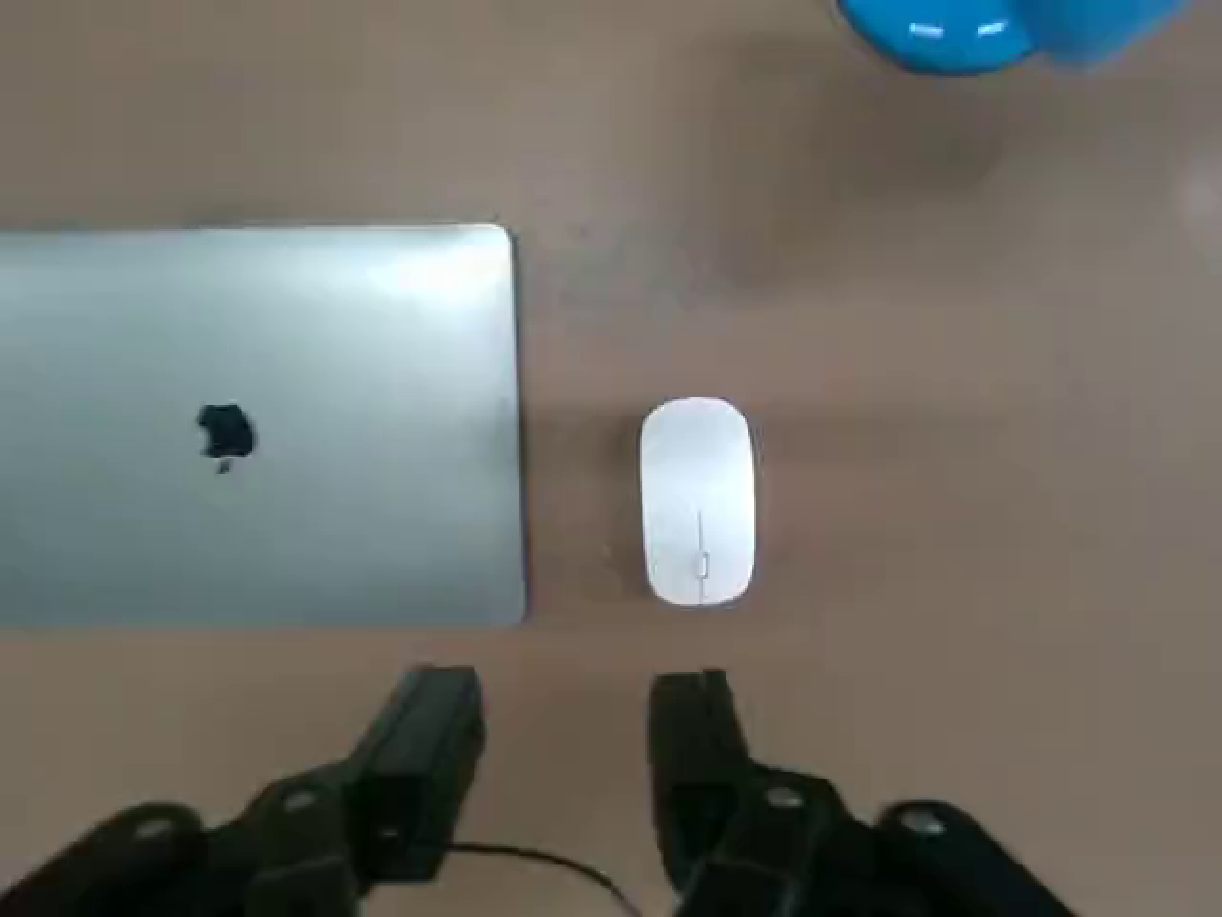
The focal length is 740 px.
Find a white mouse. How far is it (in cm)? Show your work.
Position in the image: (697, 457)
Opposite edges: (694, 398), (702, 604)
Span in pixels = √((702 - 694)² + (604 - 398)²) = 206 px
Real span ≈ 11.1 cm
Distance = focal length · real span / span in pixels = 740 · 11.1 / 206 = 39.9 cm
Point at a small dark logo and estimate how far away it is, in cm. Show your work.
Position in the image: (226, 425)
Opposite edges: (220, 405), (234, 459)
Span in pixels = √((234 - 220)² + (459 - 405)²) = 56 px
Real span ≈ 2.9 cm
Distance = focal length · real span / span in pixels = 740 · 2.9 / 56 = 38.3 cm
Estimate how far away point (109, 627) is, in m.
0.412
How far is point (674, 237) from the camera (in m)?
0.373
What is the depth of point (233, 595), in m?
0.406
